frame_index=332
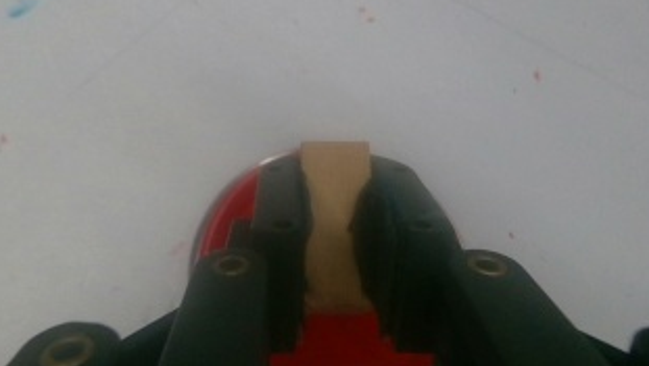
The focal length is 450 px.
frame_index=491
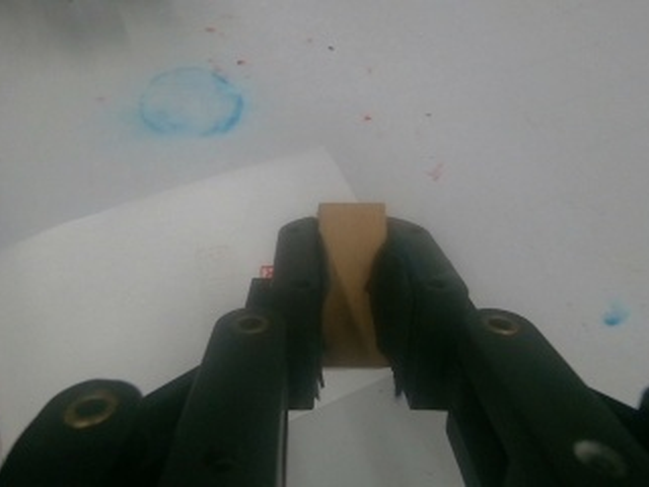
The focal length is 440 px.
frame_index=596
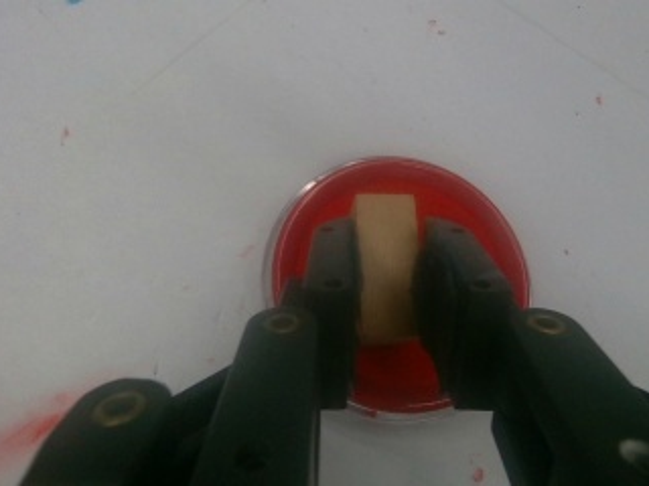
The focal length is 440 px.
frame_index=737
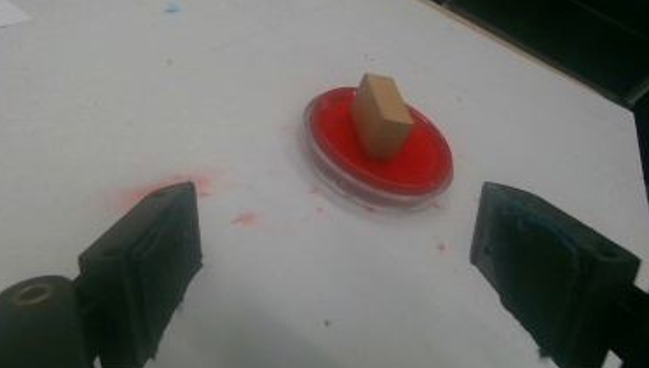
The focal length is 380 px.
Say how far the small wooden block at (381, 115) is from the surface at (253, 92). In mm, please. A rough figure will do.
~80 millimeters
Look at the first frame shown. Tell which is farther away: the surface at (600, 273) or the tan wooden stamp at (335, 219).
the surface at (600, 273)
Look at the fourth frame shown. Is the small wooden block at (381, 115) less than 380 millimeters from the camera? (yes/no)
yes
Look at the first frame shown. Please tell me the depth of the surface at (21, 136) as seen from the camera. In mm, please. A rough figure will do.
~147 millimeters
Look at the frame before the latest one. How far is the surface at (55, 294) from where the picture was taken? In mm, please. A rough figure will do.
~132 millimeters
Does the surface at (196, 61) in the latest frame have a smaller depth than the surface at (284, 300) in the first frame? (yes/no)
no
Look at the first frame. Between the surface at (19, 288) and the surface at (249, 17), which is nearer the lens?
the surface at (19, 288)
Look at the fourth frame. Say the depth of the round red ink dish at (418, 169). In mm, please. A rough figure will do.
~181 millimeters
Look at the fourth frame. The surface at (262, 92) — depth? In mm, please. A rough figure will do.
~208 millimeters
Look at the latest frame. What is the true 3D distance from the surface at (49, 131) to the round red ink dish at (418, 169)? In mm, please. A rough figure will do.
~157 millimeters
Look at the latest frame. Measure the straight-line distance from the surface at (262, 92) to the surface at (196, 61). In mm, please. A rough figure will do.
~41 millimeters
